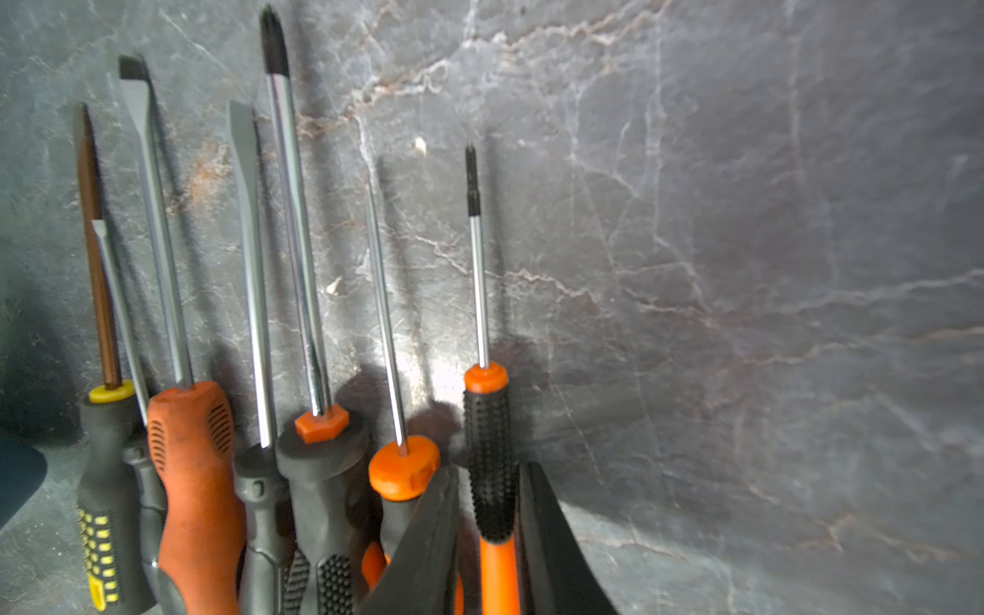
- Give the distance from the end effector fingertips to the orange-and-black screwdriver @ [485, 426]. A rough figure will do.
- 2 cm away.
